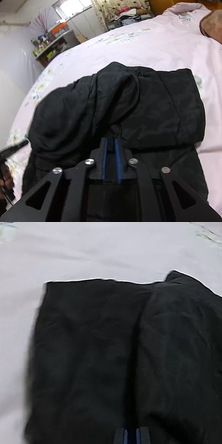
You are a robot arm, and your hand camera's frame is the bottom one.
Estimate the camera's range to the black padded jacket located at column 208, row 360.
Roughly 15.6 cm
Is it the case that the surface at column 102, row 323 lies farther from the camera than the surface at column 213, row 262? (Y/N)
N
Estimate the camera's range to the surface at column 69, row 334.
Roughly 18.3 cm
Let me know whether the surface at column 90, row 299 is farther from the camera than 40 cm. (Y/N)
N
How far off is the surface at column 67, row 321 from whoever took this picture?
Roughly 19.0 cm
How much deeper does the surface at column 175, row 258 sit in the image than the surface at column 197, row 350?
Roughly 29.9 cm
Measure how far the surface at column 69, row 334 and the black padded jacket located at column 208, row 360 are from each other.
Roughly 10.8 cm
